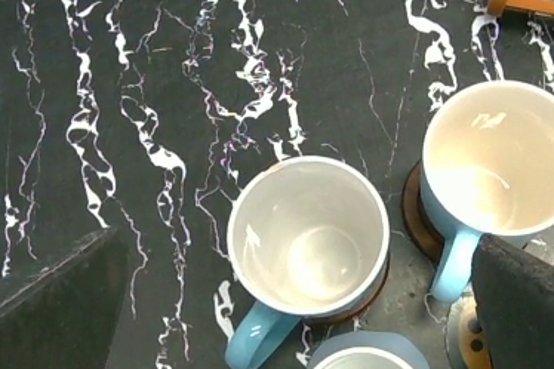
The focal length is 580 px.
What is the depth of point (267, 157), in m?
0.43
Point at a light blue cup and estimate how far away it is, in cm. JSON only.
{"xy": [507, 151], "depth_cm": 34.7}
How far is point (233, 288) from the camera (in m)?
0.40
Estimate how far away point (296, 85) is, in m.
0.44
